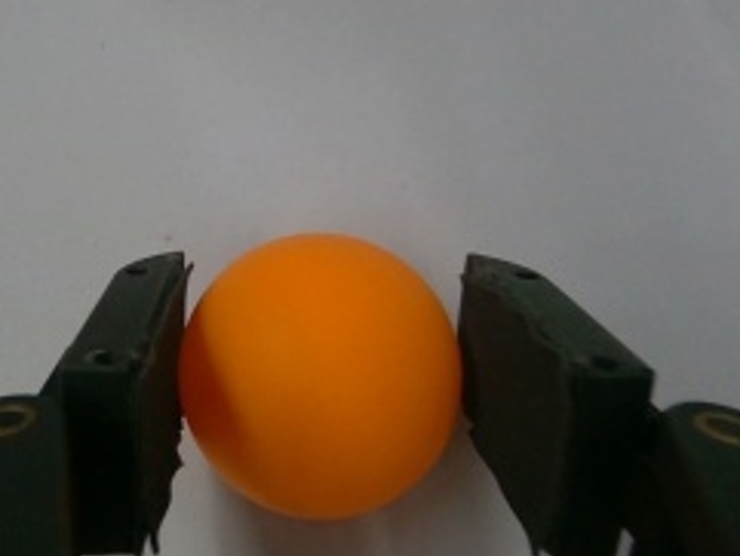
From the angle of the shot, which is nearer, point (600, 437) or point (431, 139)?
point (600, 437)

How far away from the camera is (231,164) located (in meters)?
0.134

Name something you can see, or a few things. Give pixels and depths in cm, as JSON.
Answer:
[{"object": "orange ball", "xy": [320, 376], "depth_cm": 7.9}]

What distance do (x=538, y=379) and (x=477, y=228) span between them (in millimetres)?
58

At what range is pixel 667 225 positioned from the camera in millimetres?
133

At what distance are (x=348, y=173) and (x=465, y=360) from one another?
5.3 centimetres

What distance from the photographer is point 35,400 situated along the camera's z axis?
0.065 metres

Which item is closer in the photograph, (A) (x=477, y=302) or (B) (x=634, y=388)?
(B) (x=634, y=388)

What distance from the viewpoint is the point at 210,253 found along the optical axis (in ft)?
0.417

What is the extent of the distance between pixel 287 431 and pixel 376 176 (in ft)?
0.225

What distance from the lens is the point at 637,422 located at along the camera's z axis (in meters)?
0.073

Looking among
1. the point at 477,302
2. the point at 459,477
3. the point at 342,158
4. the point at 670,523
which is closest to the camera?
the point at 670,523

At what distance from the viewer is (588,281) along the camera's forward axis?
0.421 ft

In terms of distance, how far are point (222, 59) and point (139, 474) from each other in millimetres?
103

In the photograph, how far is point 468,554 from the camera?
111 millimetres

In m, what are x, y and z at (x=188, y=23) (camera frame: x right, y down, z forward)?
(-0.041, -0.059, 0.147)

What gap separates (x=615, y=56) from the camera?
14.7 cm

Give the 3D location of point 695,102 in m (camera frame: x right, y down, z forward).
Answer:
(0.063, -0.035, 0.143)
